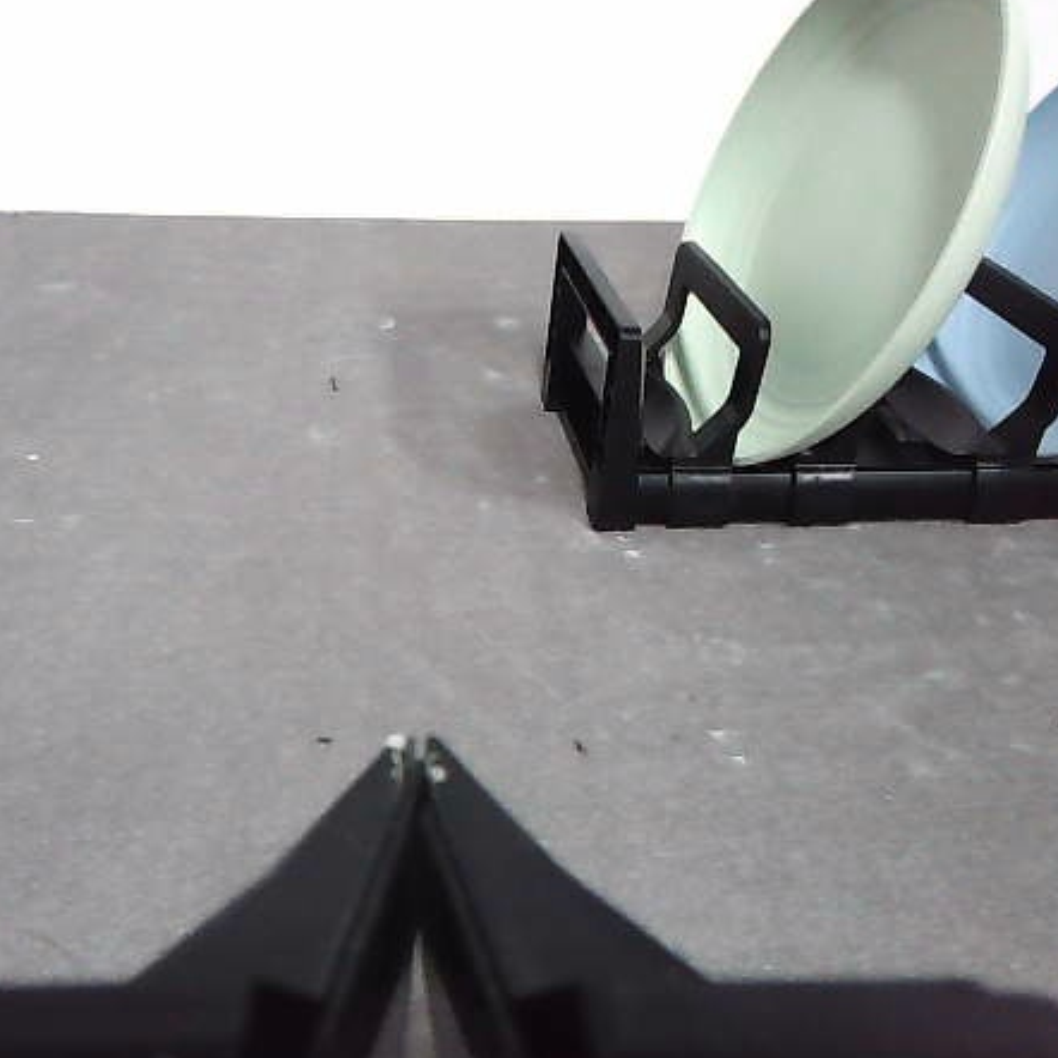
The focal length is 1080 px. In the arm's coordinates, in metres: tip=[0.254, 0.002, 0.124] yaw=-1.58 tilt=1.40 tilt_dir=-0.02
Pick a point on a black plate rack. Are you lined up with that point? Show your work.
Black plate rack: at (915, 458)
Spot straight below the gripper: below the picture
Error right in the picture ≈ 0.203 m
Error up in the picture ≈ 0.296 m
Picture right, in the arm's axes = (cos(yaw), sin(yaw)) = (cos(-1.58), sin(-1.58)) = (-0.009, -1.000)
Picture up, in the arm's axes = (-sin(yaw), cos(yaw)) = (1.000, -0.009)
Move = error right · picture right + error up · picture up = 0.203 · (-0.009, -1.000) + 0.296 · (1.000, -0.009) = (0.294, -0.206) m
New position = tip + move = (0.254, 0.002) + (0.294, -0.206) = (0.548, -0.204) m
Length of the move = √(0.294² + (-0.206)²) = 0.359 m
Lined up (within 0.02 m)? 0.359 ≥ 0.02, so no
